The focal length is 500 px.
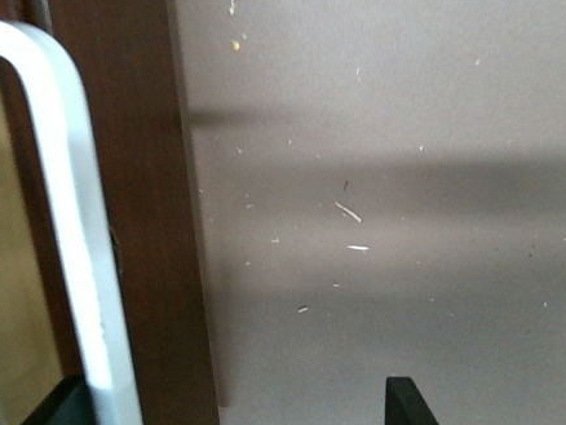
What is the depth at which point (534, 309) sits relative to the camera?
266 millimetres

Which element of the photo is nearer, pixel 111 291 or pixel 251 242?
pixel 111 291

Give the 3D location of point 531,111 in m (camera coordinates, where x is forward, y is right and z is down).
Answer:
(0.239, 0.115, -0.047)

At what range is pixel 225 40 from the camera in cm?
25.3

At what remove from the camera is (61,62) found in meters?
0.119

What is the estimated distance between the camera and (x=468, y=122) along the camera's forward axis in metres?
0.245

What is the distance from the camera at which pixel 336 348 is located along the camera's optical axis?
11.54 inches

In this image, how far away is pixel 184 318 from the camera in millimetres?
260

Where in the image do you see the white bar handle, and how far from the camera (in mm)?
(76,247), 125 mm

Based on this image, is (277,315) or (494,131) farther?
(277,315)

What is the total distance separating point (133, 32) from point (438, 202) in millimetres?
167

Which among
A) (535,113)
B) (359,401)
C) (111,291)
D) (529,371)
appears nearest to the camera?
(111,291)

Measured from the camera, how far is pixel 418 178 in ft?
0.842

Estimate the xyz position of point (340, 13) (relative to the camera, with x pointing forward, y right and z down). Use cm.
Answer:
(24.0, 2.7, -9.5)

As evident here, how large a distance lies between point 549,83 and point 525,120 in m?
0.019

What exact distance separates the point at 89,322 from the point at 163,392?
11.5cm

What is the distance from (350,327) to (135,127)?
0.163 metres

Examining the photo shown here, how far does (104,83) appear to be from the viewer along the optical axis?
185 millimetres
